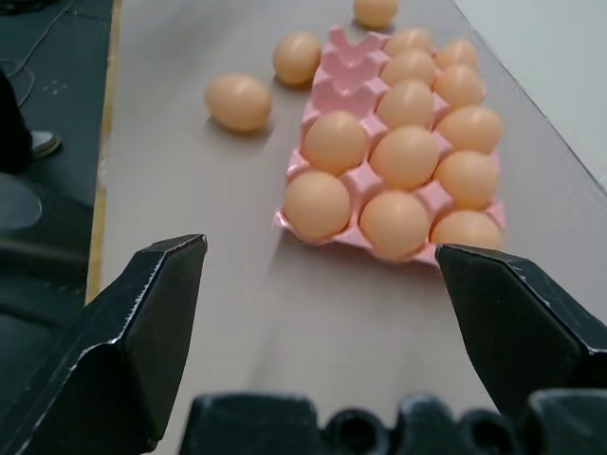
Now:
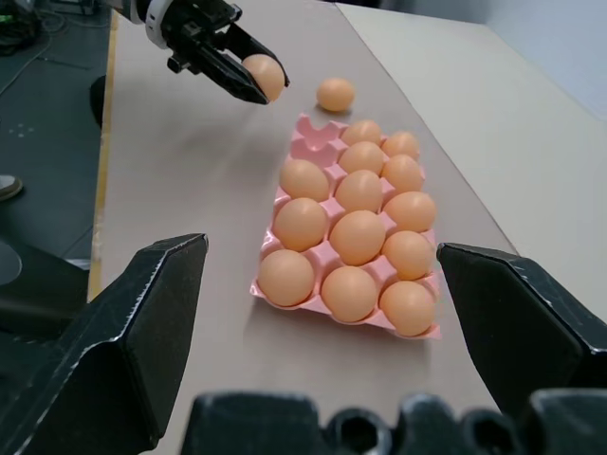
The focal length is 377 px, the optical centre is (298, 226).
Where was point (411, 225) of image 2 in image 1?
[470, 145]
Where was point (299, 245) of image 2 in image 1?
[333, 168]
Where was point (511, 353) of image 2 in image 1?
on the gripper
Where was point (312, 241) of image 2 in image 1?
[349, 163]
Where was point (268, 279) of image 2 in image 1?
[296, 207]
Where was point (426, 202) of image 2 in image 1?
[489, 117]
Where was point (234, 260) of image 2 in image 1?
[258, 190]
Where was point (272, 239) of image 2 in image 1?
[300, 161]
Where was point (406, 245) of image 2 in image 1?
[464, 169]
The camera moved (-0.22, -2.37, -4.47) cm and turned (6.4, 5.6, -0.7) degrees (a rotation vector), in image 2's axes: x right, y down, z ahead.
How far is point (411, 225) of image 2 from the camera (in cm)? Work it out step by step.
Match in image 1: (470, 145)
Lens distortion: small
With the camera's turn undone = (470, 145) rotated by (-6.4, -5.6, 0.7) degrees = (425, 192)
Shift in y = 192 - 225 = -33 px
Pixels from centre = 192 - 226 = -34 px
Depth = (focal length * move down - pixels from centre * move ahead) / shift = (377 * (-2.37) - (-34) * (-4.47)) / (-33) = (-893.49 - 151.98) / (-33) = -1045.47 / (-33) = 31.7 cm
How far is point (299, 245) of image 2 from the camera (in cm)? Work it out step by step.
Match in image 1: (333, 168)
Lens distortion: small
With the camera's turn undone = (333, 168) rotated by (-6.4, -5.6, 0.7) degrees = (296, 211)
Shift in y = 211 - 245 = -34 px
Pixels from centre = 211 - 226 = -15 px
Depth = (focal length * move down - pixels from centre * move ahead) / shift = (377 * (-2.37) - (-15) * (-4.47)) / (-34) = (-893.49 - 67.05) / (-34) = -960.54 / (-34) = 28.3 cm
